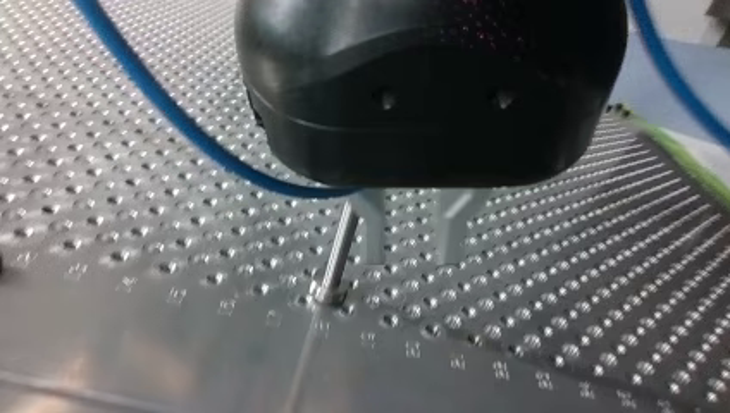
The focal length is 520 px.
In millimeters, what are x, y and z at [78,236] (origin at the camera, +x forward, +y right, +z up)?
(227, -125, -8)

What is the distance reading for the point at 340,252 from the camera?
0.227m

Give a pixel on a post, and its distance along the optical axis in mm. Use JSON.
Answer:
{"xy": [340, 253], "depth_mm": 227}

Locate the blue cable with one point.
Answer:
(171, 109)

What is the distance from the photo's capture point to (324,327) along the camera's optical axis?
0.722 feet

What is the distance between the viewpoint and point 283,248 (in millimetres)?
259

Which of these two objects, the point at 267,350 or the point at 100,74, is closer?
the point at 267,350

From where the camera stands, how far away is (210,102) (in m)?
0.395

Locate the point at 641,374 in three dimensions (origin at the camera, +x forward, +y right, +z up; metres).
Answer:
(0.253, 0.131, -0.075)

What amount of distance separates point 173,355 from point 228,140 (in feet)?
0.616

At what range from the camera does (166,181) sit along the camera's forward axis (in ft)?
0.927

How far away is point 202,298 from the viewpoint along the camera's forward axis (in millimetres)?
215

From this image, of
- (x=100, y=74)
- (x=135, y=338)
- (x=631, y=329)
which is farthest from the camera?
(x=100, y=74)

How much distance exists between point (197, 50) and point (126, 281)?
0.333m

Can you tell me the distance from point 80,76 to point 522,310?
0.331 metres

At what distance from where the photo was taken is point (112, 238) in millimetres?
234

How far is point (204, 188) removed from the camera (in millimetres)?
289

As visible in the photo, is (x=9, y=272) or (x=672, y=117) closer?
(x=9, y=272)

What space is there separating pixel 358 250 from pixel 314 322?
0.062 metres
